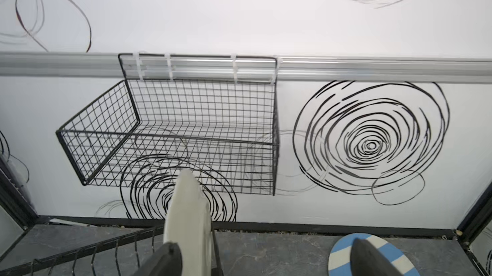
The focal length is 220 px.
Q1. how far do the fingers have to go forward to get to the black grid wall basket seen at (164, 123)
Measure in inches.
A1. 13.5 inches

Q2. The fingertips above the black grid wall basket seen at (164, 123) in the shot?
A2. no

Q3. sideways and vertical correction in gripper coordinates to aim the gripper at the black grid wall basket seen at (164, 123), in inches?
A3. left 8.2 inches / down 4.5 inches

